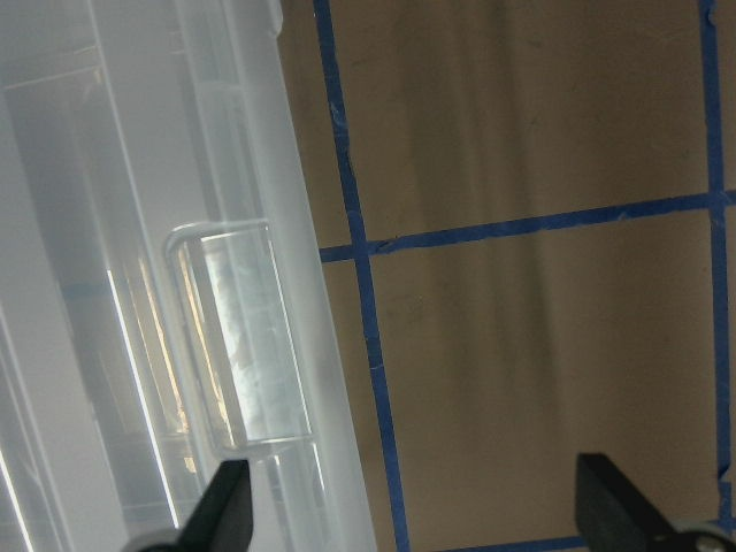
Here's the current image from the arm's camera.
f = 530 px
depth from camera for the point at x=595, y=317
Report lengths in cm. Answer: 36.8
Tell me how far into the scene the point at x=683, y=211 sits, measured from the camera. Report lengths in cm. Answer: 35.3
Q: distance between the point at x=595, y=317 and the point at x=580, y=407? Report lengths in cm. Answer: 6.6
what is distance of the point at x=399, y=383 to the camera
Report lengths in cm. Answer: 38.2
Work out how much farther the point at x=580, y=407 lies from the camera than the point at x=232, y=503 does. Report lengths in cm. Answer: 25.4
Depth reading at the point at x=692, y=300? Report lengths in cm. Answer: 36.4
Can you tell how far the point at x=426, y=478 is from the camera? Report lengths in cm. Answer: 39.5
Any idea how far the point at x=426, y=478 is from the point at x=232, y=503? Report lengths in cm. Answer: 29.4
